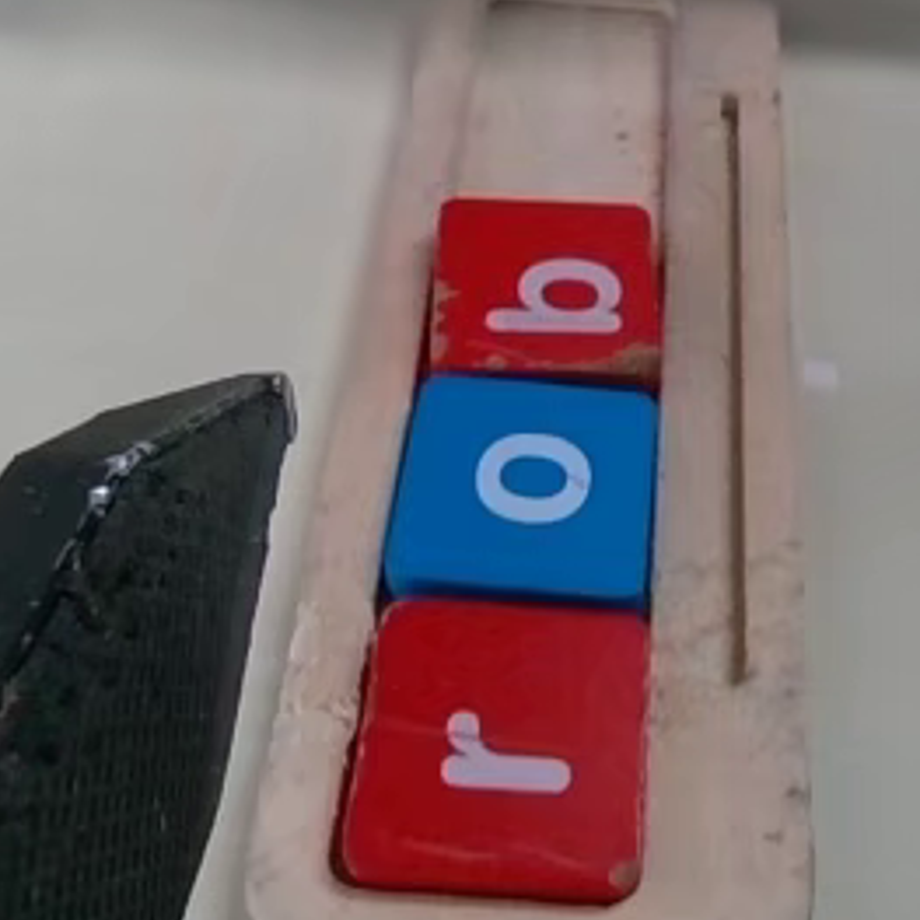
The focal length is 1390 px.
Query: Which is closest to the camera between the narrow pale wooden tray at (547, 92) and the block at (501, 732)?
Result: The block.
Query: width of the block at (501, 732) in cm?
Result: 3.0 cm.
